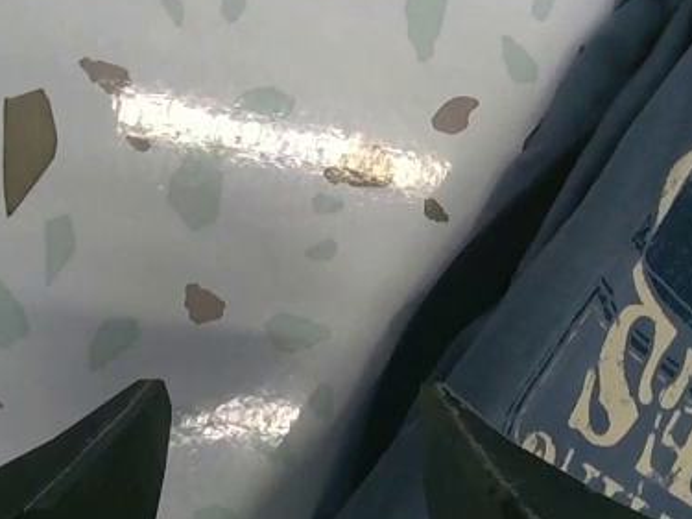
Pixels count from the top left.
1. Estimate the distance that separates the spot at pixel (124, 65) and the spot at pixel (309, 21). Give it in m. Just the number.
0.044
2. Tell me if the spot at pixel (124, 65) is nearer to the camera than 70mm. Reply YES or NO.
NO
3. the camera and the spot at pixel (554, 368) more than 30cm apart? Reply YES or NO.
NO
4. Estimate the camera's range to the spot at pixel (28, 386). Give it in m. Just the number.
0.160
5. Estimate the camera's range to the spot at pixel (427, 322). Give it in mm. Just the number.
196
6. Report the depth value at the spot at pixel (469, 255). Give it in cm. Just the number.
19.7
